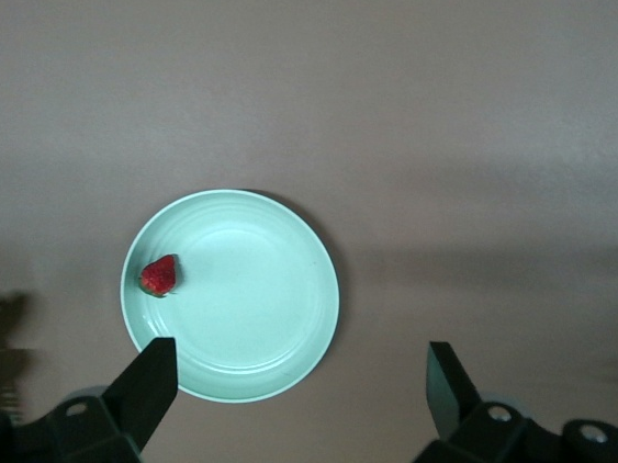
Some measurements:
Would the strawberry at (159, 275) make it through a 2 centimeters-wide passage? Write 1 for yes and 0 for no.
0
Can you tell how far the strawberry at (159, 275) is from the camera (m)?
~0.380 meters
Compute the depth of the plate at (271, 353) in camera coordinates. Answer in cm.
~40.4 centimeters
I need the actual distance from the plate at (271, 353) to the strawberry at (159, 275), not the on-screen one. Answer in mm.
~127 millimeters
